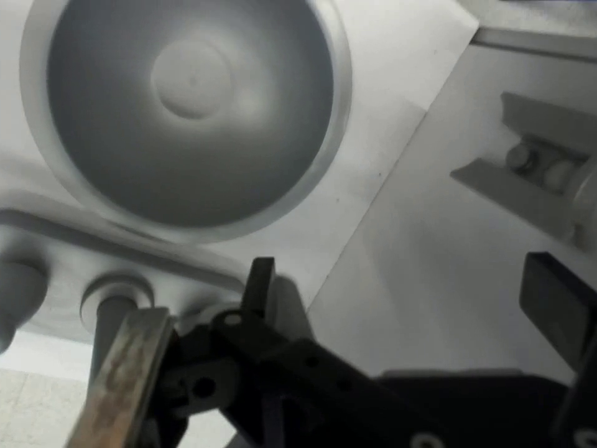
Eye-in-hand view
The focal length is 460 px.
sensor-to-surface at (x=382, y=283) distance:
10.3 in
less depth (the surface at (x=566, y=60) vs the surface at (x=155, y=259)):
The surface at (x=566, y=60)
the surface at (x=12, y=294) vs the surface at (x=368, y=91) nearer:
The surface at (x=12, y=294)
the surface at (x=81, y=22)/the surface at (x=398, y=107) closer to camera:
The surface at (x=81, y=22)
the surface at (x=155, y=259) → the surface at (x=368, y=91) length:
6.4 in
